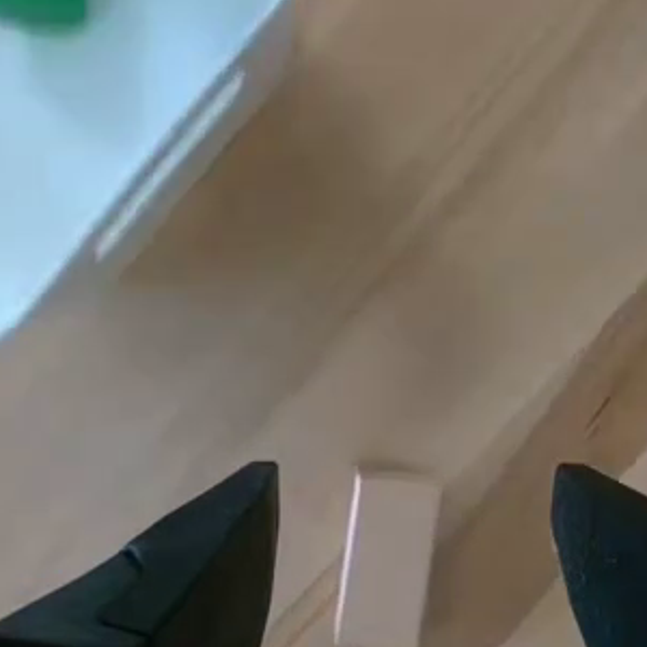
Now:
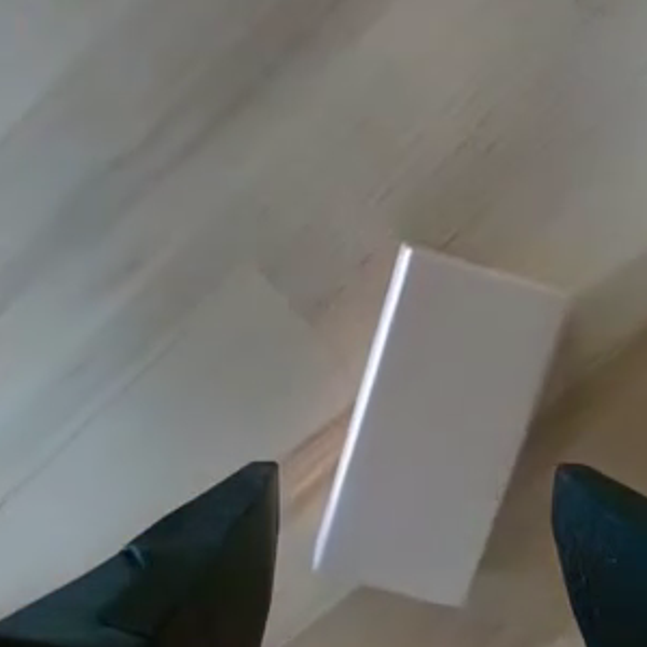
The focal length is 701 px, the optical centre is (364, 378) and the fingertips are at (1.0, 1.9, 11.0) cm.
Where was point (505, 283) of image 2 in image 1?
[407, 487]
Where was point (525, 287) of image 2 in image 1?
[417, 488]
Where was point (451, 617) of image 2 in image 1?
out of view
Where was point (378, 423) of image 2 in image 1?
[357, 563]
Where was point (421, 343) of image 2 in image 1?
[372, 522]
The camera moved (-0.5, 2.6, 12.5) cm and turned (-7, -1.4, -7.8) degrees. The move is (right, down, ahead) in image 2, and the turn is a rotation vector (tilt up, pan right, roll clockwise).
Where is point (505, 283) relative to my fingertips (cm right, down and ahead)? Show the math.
Same point in image 1: (407, 487)
Lens distortion: small
Without the rotation = (407, 487) rotated by (7, 1.4, 7.8) degrees = (414, 407)
Parallax in y = 407 − 283 = 124 px
Pixels from centre = 407 − 378 = 29 px
Depth = (focal length × move down − pixels from centre × move ahead) / parallax = (701 × 2.6 − 29 × 12.5) / 124 = (1822.6 − 362.5) / 124 = 1460.1 / 124 = 11.8 cm
Right of the camera = (x − centre x) × depth / focal length = (505 − 364) × 11.8 / 701 = 2.4 cm
Down from the camera = (y − centre y) × depth / focal length = (283 − 378) × 11.8 / 701 = -1.6 cm
From the fingertips = (right, down, depth) − fingertips = (2.4, -1.6, 11.8) − (1.0, 1.9, 11.0) = (1.4, -3.5, 0.8) cm
Would closing now pinch that exact spot? no
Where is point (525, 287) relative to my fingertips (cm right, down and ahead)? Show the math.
Same point in image 1: (417, 488)
Lens distortion: small
Without the rotation = (417, 488) rotated by (7, 1.4, 7.8) degrees = (424, 409)
Parallax in y = 409 − 287 = 122 px
Pixels from centre = 409 − 378 = 31 px
Depth = (focal length × move down − pixels from centre × move ahead) / parallax = (701 × 2.6 − 31 × 12.5) / 122 = (1822.6 − 387.5) / 122 = 1435.1 / 122 = 11.8 cm
Right of the camera = (x − centre x) × depth / focal length = (525 − 364) × 11.8 / 701 = 2.7 cm
Down from the camera = (y − centre y) × depth / focal length = (287 − 378) × 11.8 / 701 = -1.5 cm
From the fingertips = (right, down, depth) − fingertips = (2.7, -1.5, 11.8) − (1.0, 1.9, 11.0) = (1.7, -3.4, 0.8) cm
Would closing now pinch that exact spot? no
